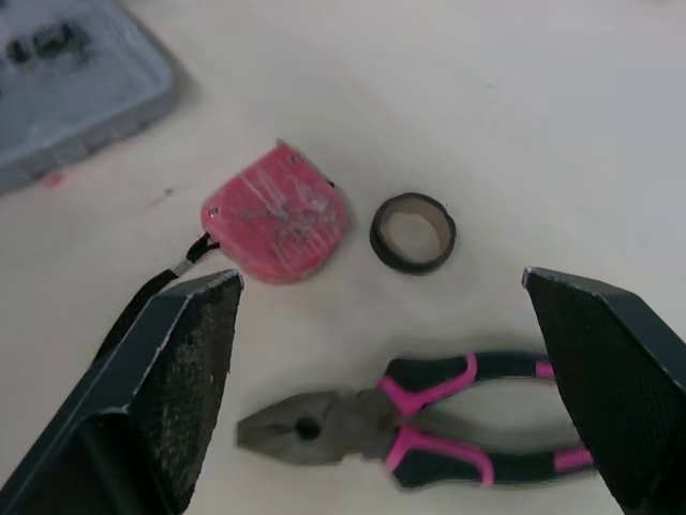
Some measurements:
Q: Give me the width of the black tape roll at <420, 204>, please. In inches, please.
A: My estimate is 1.7in.
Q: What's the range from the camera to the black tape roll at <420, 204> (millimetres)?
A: Close to 222mm.
